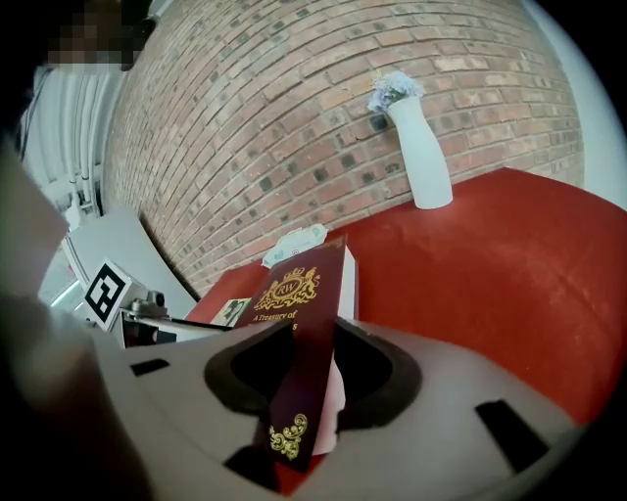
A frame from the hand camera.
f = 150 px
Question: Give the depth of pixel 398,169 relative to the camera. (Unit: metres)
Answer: Maybe 0.345 m.

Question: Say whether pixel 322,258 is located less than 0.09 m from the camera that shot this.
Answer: nope

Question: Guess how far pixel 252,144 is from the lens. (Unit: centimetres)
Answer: 38.8 cm, roughly.

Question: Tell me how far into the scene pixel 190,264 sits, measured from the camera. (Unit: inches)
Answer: 30.8 in.

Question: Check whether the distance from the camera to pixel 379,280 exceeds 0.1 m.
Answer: yep

